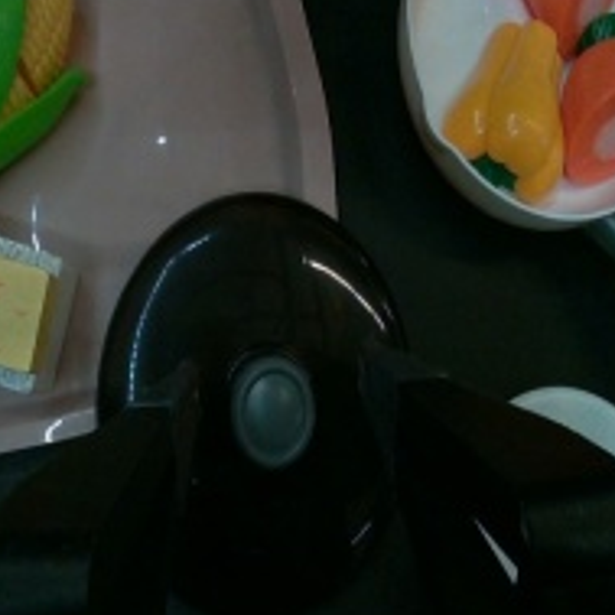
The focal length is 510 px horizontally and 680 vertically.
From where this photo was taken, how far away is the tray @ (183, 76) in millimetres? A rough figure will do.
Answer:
Depth: 217 mm.
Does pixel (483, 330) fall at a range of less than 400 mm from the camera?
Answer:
Yes
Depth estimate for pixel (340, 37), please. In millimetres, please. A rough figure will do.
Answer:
The depth is 241 mm.
